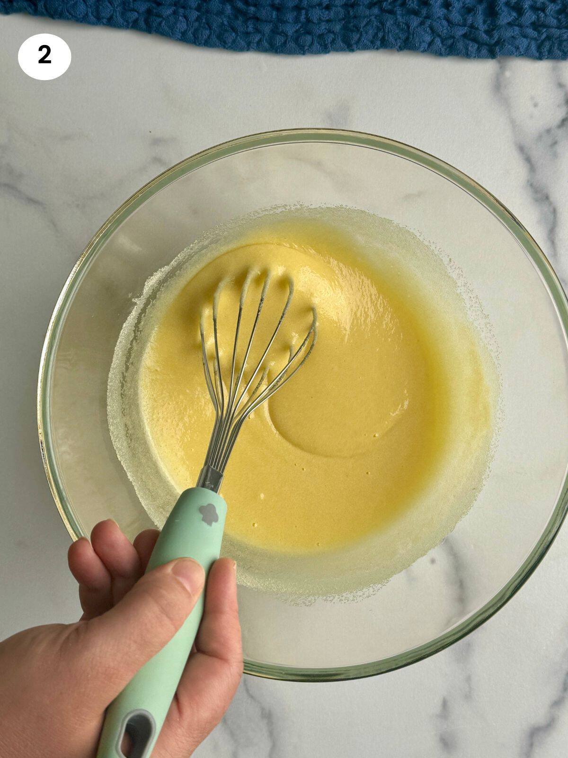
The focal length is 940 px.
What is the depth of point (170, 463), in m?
0.475
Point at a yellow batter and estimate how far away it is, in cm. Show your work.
Pixel: (335, 400)
Edge pixels: (145, 352), (490, 430)
Span in pixels = √((490 - 145)² + (430 - 352)²) = 354 px
Real span ≈ 17.7 cm
Depth = focal length · real span / span in pixels = 940 · 17.7 / 354 = 47.0 cm
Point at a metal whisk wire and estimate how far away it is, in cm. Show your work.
Pixel: (244, 398)
Edge pixels: (207, 486), (270, 275)
Span in pixels = √((270 - 207)² + (486 - 275)²) = 220 px
Real span ≈ 10.4 cm
Depth = focal length · real span / span in pixels = 940 · 10.4 / 220 = 44.4 cm
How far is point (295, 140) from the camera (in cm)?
44.6
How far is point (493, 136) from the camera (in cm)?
48.2
